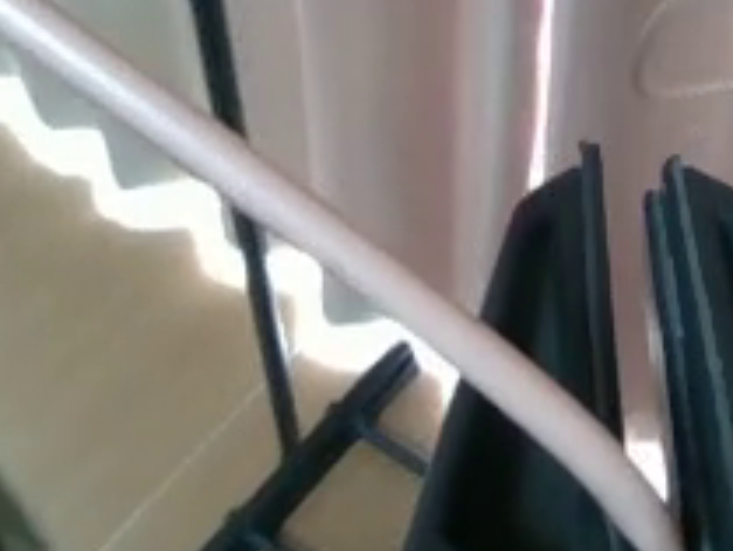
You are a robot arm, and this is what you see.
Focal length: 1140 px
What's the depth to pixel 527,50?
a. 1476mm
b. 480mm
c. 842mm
c.

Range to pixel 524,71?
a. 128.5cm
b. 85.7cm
b.

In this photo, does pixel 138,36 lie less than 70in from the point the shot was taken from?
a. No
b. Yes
b.

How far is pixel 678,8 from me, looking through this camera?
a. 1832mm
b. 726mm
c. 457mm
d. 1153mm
b.

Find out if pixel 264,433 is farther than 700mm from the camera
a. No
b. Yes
b.

